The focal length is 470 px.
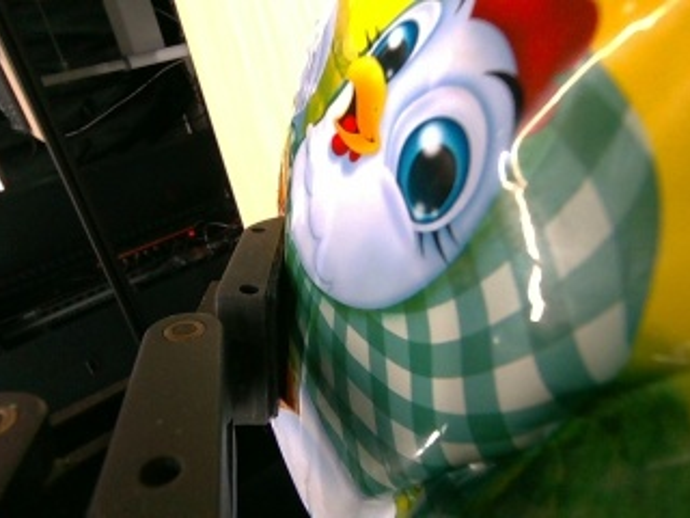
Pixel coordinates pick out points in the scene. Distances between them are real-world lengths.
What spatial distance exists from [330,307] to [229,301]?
23 millimetres

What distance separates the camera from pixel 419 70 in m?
0.06

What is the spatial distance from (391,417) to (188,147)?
1.82m

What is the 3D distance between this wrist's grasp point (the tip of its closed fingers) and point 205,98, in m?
0.47

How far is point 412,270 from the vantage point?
6.5 cm

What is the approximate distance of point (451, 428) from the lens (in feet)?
0.21

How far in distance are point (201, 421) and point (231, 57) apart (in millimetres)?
431

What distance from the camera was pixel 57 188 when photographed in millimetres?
1506

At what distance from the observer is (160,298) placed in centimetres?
158.9

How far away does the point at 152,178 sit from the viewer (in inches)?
68.73

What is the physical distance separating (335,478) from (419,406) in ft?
0.09

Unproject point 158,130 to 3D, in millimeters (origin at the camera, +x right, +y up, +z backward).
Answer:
(-773, 531, -1917)

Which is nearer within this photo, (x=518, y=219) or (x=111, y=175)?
(x=518, y=219)

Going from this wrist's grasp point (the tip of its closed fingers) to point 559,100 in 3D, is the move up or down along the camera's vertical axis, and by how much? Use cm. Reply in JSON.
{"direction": "up", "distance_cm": 1.9}

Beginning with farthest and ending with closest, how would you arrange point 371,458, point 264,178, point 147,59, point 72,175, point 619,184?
point 147,59
point 72,175
point 264,178
point 371,458
point 619,184

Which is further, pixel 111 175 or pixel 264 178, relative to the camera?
pixel 111 175

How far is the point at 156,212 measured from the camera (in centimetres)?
187.9

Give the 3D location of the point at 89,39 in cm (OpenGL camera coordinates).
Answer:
(-94.6, 81.0, -170.2)

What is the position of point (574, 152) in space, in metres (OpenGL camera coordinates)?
(0.024, 0.011, -0.049)

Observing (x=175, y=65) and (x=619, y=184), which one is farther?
(x=175, y=65)

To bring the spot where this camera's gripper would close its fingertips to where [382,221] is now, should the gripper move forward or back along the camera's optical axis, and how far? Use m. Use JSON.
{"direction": "back", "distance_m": 0.043}

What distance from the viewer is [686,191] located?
44 millimetres

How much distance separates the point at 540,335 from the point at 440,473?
0.03 metres

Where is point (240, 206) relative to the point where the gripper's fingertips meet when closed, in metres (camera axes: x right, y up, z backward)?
(-0.135, 0.066, -0.457)

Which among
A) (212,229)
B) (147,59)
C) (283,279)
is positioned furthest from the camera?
(212,229)

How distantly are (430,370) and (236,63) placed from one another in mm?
430

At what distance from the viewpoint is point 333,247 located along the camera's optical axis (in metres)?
0.08
